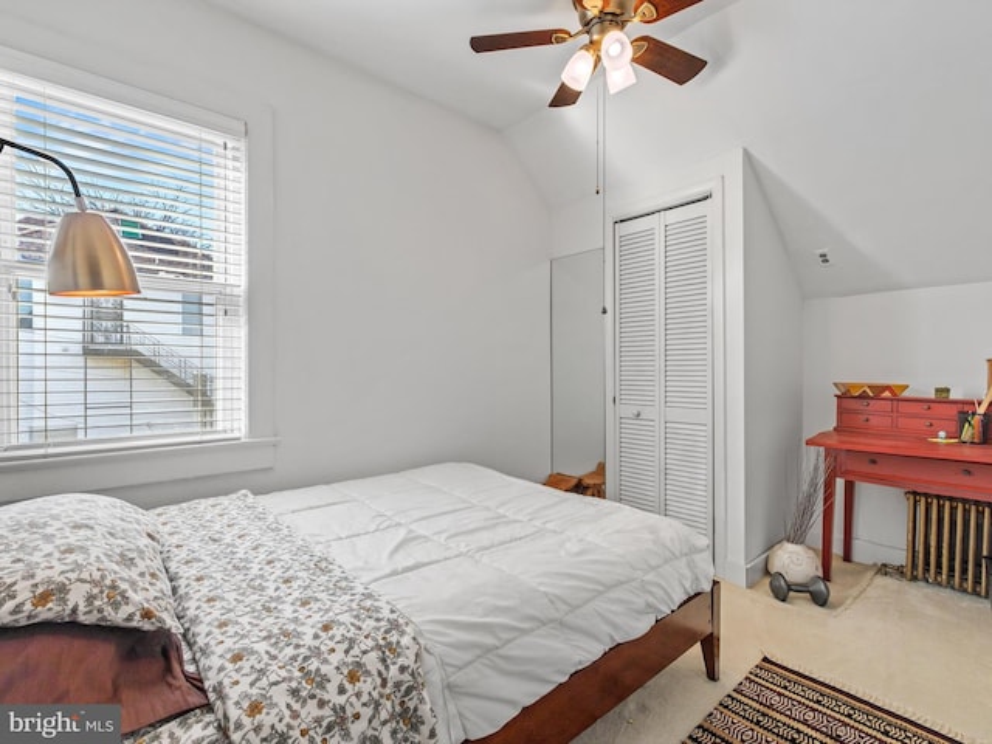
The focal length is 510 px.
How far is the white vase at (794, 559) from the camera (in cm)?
255.7
